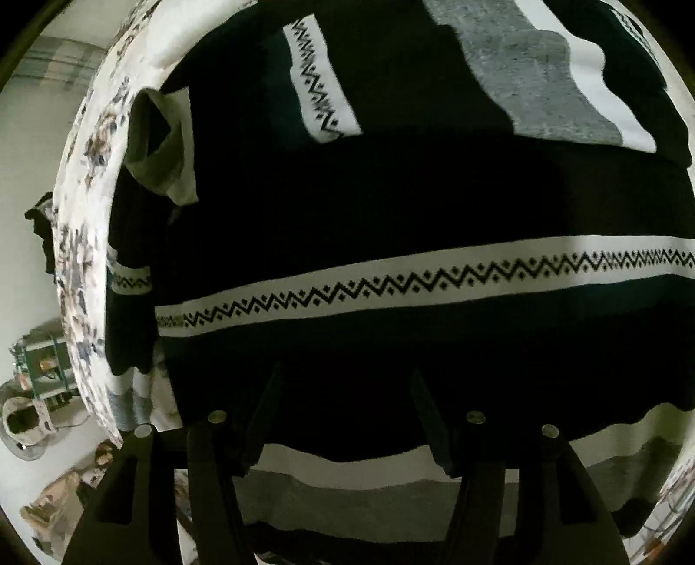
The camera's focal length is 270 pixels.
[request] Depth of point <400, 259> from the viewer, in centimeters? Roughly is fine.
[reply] 12
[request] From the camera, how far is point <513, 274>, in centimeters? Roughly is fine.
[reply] 10
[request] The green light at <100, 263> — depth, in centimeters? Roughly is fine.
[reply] not visible
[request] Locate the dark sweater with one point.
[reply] <391, 209>
